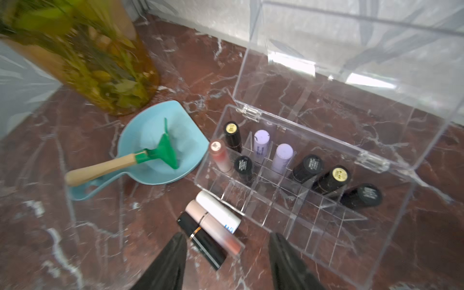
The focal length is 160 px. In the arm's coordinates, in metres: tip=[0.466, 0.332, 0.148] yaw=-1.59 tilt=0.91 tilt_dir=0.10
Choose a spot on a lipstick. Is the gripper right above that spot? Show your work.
Lipstick: pixel (210, 225)
Where the gripper would land: (242, 233)
Error right in the image ≈ -0.041 m
Error up in the image ≈ 0.008 m
Image right, in the arm's axes = (cos(yaw), sin(yaw)) = (cos(-1.59), sin(-1.59)) = (-0.019, -1.000)
Image up, in the arm's axes = (-sin(yaw), cos(yaw)) = (1.000, -0.019)
Move = error right × image right + error up × image up = -0.041 × (-0.019, -1.000) + 0.008 × (1.000, -0.019) = (0.009, 0.041) m
New position = tip + move = (0.466, 0.332) + (0.009, 0.041) = (0.475, 0.373) m
Length of the move = √(0.009² + 0.041²) = 0.042 m
Lined up (within 0.02 m)? 0.042 ≥ 0.02, so no
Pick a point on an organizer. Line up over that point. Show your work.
Organizer: pixel (342, 108)
Where the gripper would land: (242, 233)
Error right in the image ≈ 0.172 m
Error up in the image ≈ 0.176 m
Image right, in the arm's axes = (cos(yaw), sin(yaw)) = (cos(-1.59), sin(-1.59)) = (-0.019, -1.000)
Image up, in the arm's axes = (-sin(yaw), cos(yaw)) = (1.000, -0.019)
Move = error right × image right + error up × image up = 0.172 × (-0.019, -1.000) + 0.176 × (1.000, -0.019) = (0.173, -0.175) m
New position = tip + move = (0.466, 0.332) + (0.173, -0.175) = (0.639, 0.157) m
Length of the move = √(0.173² + (-0.175)²) = 0.246 m
Lined up before the move (within 0.02 m)? 0.246 ≥ 0.02, so no
